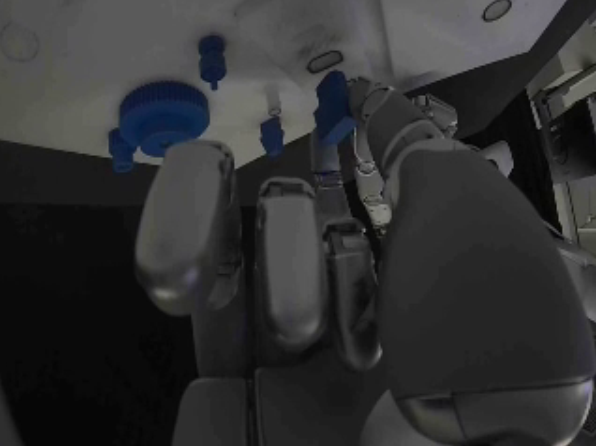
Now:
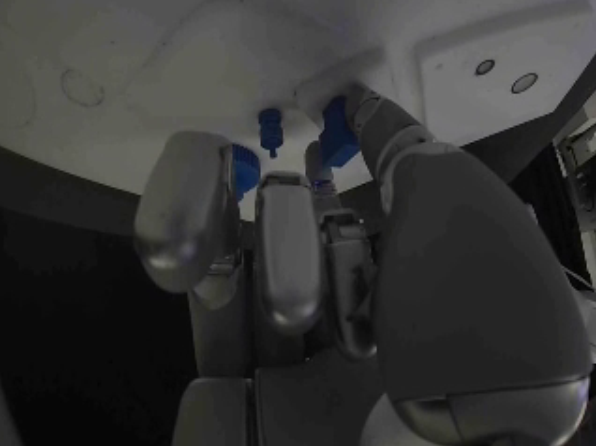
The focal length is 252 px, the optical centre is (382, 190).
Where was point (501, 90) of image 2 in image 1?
[471, 16]
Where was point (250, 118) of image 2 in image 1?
[188, 48]
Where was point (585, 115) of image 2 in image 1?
[561, 67]
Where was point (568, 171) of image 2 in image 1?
[542, 123]
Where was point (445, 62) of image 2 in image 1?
out of view
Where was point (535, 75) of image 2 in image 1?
[508, 2]
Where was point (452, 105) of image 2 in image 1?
[416, 30]
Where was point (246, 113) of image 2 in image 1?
[185, 43]
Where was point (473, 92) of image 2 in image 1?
[439, 15]
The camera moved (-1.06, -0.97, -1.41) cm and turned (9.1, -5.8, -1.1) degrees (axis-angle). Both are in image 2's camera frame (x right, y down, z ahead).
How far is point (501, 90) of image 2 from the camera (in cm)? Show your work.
In image 1: (471, 16)
Lens distortion: too large to triangulate
Estimated depth ≈ 16.8 cm
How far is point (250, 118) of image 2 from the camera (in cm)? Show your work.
In image 1: (188, 48)
Lens distortion: too large to triangulate
Estimated depth ≈ 13.3 cm
